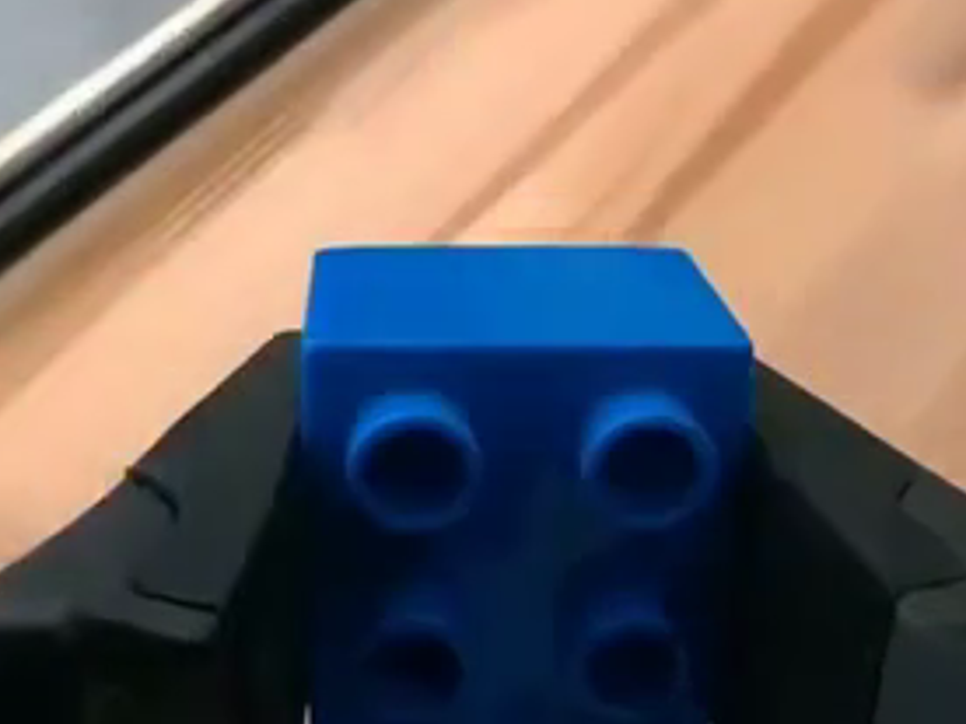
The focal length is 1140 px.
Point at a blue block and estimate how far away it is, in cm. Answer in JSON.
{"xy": [530, 487], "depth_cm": 8.0}
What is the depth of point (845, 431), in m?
0.083
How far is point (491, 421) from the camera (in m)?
0.080
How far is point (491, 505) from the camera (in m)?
0.081
